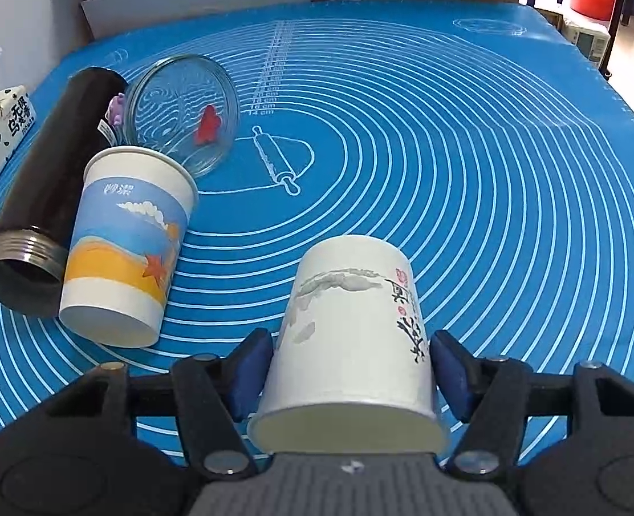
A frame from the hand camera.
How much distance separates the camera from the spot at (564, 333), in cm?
17.9
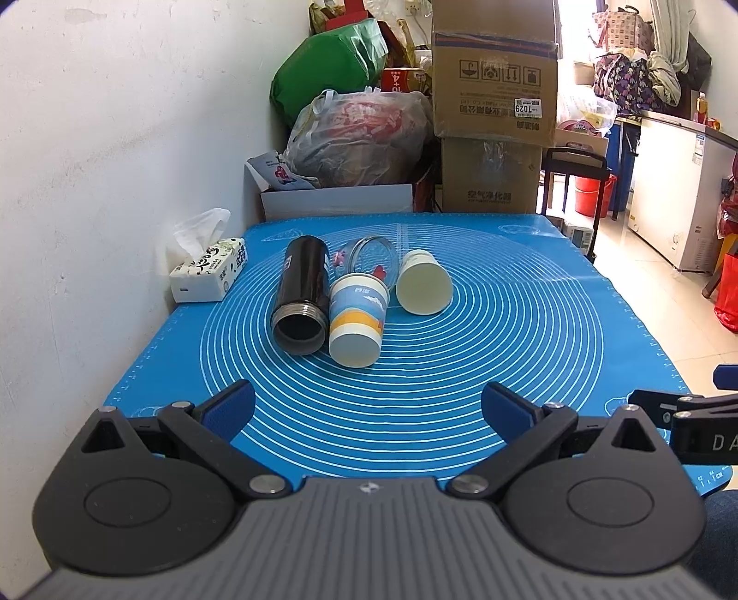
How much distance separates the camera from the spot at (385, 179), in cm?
73.4
